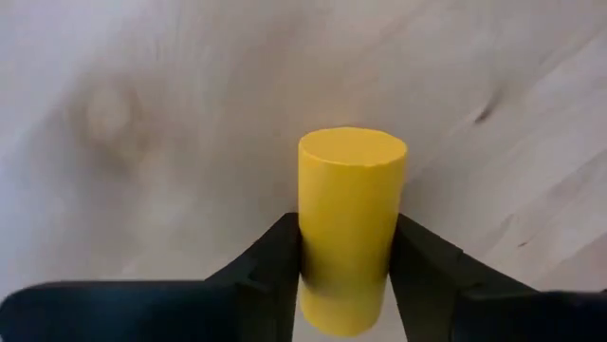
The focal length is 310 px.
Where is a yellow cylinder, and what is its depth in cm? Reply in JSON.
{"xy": [351, 157], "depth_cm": 7.9}
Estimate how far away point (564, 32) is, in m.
0.10
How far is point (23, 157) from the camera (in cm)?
8.4
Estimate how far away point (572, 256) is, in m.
0.15
